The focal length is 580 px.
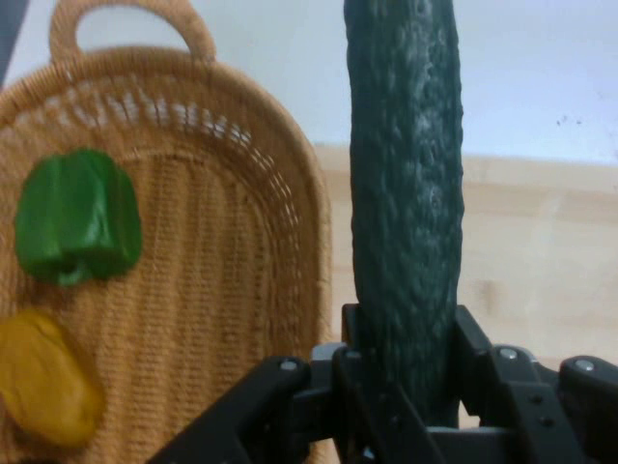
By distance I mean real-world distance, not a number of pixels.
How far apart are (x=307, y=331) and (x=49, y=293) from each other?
18.8 cm

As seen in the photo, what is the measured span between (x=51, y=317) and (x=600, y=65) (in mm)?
430

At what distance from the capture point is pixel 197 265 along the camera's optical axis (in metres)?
0.418

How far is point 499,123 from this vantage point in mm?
441

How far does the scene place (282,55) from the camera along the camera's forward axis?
0.465 m

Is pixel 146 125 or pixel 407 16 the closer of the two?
pixel 407 16

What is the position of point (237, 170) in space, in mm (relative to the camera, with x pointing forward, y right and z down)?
(432, -54, -45)

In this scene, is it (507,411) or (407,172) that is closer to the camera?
(507,411)

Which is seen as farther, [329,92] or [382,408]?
[329,92]

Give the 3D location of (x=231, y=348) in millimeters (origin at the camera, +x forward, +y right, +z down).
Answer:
(400, -54, 80)

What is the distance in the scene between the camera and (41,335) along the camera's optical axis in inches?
13.82

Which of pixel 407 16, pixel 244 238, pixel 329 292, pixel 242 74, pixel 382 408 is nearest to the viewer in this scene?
pixel 382 408

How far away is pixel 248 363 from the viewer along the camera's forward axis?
1.299ft

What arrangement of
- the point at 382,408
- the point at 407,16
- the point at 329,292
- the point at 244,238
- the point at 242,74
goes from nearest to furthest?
the point at 382,408 < the point at 407,16 < the point at 329,292 < the point at 242,74 < the point at 244,238

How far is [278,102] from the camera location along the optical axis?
37.7cm

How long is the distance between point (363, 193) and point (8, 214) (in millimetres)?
344

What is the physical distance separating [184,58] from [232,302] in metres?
0.167

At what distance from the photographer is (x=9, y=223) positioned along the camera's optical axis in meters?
0.411

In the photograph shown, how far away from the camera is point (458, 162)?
0.153 metres

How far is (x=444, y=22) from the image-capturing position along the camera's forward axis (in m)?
0.147

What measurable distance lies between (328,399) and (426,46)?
3.45 inches

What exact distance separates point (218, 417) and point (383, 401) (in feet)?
0.103

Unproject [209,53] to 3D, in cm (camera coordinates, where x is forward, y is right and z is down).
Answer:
(37.4, -6.4, -11.3)
